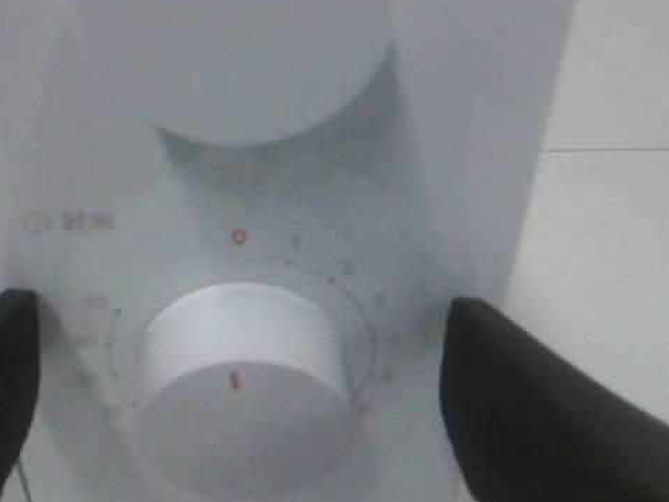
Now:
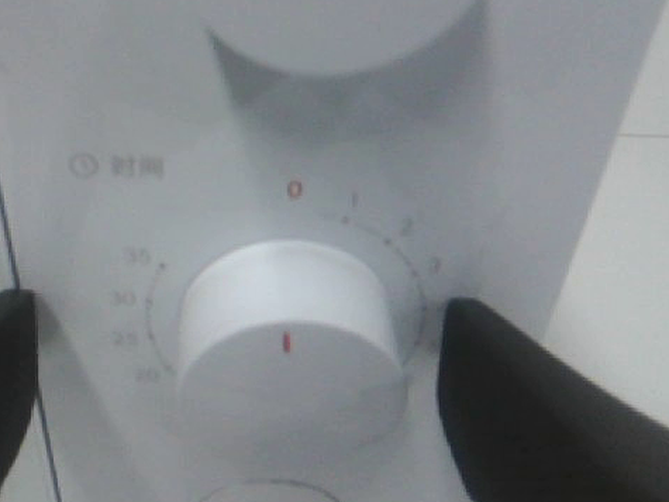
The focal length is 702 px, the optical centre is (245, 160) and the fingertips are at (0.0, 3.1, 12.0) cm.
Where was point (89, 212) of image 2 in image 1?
[45, 264]
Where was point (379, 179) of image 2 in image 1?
[317, 225]
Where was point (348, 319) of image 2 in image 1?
[294, 357]
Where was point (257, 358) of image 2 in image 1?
[209, 396]
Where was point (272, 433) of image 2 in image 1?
[230, 465]
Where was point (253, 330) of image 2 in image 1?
[203, 371]
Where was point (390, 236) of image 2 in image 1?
[333, 276]
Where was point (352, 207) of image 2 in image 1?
[295, 251]
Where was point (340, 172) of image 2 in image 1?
[279, 220]
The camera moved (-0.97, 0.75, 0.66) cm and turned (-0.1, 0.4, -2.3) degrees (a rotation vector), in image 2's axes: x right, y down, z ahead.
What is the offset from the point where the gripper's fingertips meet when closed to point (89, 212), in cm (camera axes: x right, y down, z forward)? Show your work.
Match in image 1: (45, 264)
Lens distortion: small
Corrected for the turn = (45, 264) rotated by (0.1, -0.4, 2.3) degrees = (36, 255)
Shift in x = 36 − 89 = -53 px
Pixels from centre = 36 − 245 = -209 px
Depth = (focal length × move right − pixels from centre × move ahead) / shift = (702 × (-0.97) − (-209) × 0.66) / (-53) = (-680.94 − (-137.94)) / (-53) = -543 / (-53) = 10.2 cm
Right of the camera = (x − centre x) × depth / focal length = (89 − 245) × 10.2 / 702 = -2.3 cm
Down from the camera = (y − centre y) × depth / focal length = (212 − 160) × 10.2 / 702 = 0.8 cm
From the fingertips = (right, down, depth) − fingertips = (-2.3, 0.8, 10.2) − (0.0, 3.1, 12.0) = (-2.3, -2.3, -1.8) cm
If I closed now, would that point be between the fingertips? no
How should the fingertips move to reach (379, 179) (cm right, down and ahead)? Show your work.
Match in image 1: (317, 225)
Lens distortion: small
Corrected for the turn = (317, 225) rotated by (0.1, -0.4, 2.3) degrees = (309, 226)
Shift in x = 309 − 379 = -70 px
Pixels from centre = 309 − 245 = 64 px
Depth = (focal length × move right − pixels from centre × move ahead) / shift = (702 × (-0.97) − 64 × 0.66) / (-70) = (-680.94 − 42.24) / (-70) = -723.18 / (-70) = 10.3 cm
Right of the camera = (x − centre x) × depth / focal length = (379 − 245) × 10.3 / 702 = 2.0 cm
Down from the camera = (y − centre y) × depth / focal length = (179 − 160) × 10.3 / 702 = 0.3 cm
From the fingertips = (right, down, depth) − fingertips = (2.0, 0.3, 10.3) − (0.0, 3.1, 12.0) = (2.0, -2.8, -1.7) cm
If I closed now, would that point be between the fingertips? no
